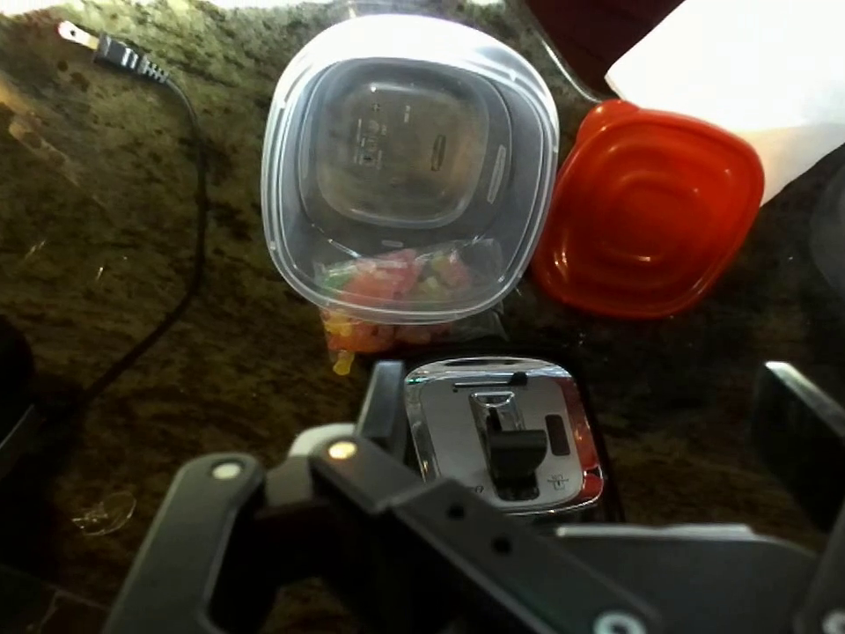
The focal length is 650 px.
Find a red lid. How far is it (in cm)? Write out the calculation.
Pixel: (650, 210)
Endpoints: (621, 318), (681, 115)
Size in the image = √((681 - 621)² + (318 - 115)²) = 212 px
Actual size ≈ 15.8 cm
Depth = focal length · actual size / size in the image = 650 · 15.8 / 212 = 48.4 cm
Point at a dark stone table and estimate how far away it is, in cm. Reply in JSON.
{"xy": [105, 221], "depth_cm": 42.4}
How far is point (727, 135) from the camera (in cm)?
44.1
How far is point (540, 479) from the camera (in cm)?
42.5
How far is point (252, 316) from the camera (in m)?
0.48
